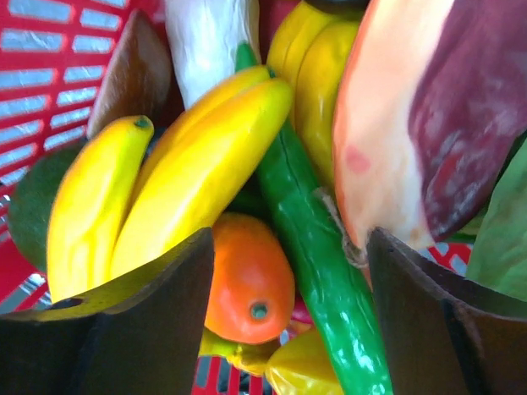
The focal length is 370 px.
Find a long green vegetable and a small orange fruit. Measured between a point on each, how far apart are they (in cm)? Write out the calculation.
Long green vegetable: pixel (310, 244), depth: about 18.5 cm
Small orange fruit: pixel (247, 276), depth: about 16.6 cm
Offset in the image plane: about 3.2 cm
Depth offset = 18.5 - 16.6 = 1.9 cm
Distance = sqrt(offset in the image plane^2 + depth offset^2) = sqrt(3.2^2 + 1.9^2) = 3.7 cm
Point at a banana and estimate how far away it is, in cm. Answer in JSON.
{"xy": [191, 166], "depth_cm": 15.1}
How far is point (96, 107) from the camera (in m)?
0.197
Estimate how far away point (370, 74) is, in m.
0.135
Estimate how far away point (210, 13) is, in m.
0.199
